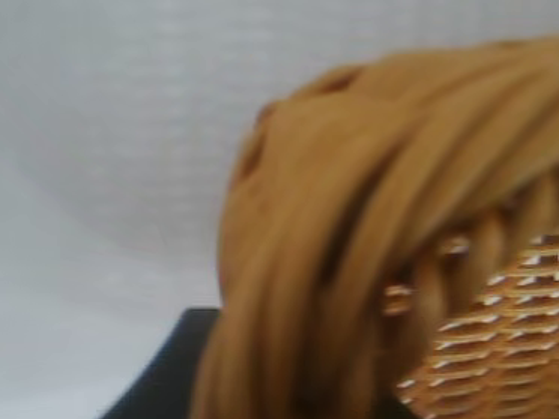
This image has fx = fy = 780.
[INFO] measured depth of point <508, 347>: 0.190 m.
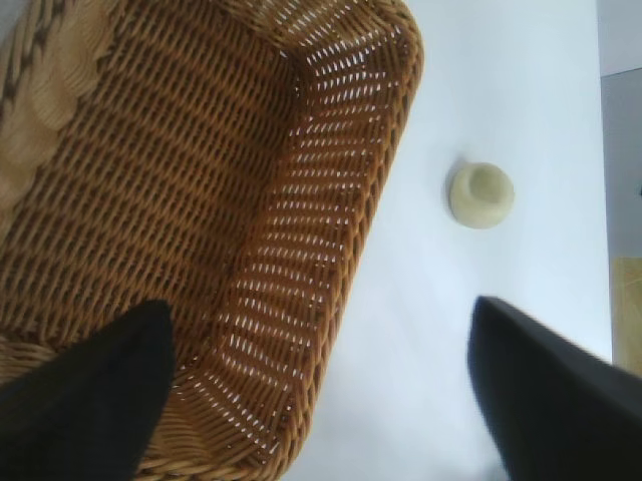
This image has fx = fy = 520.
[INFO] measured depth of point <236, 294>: 0.328 m.
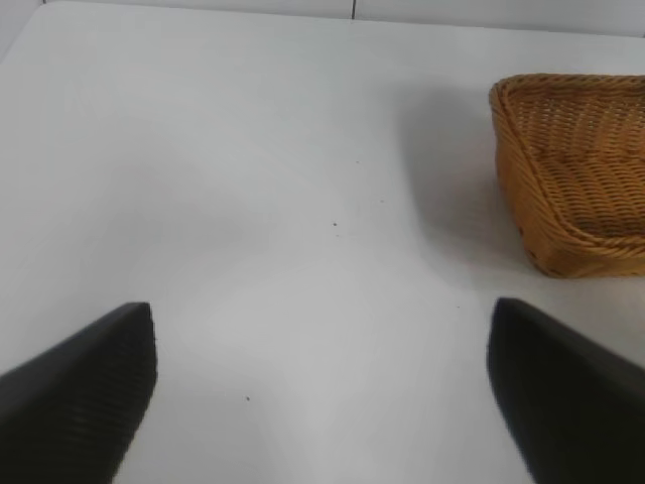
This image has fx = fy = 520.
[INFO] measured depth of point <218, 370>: 0.369 m.
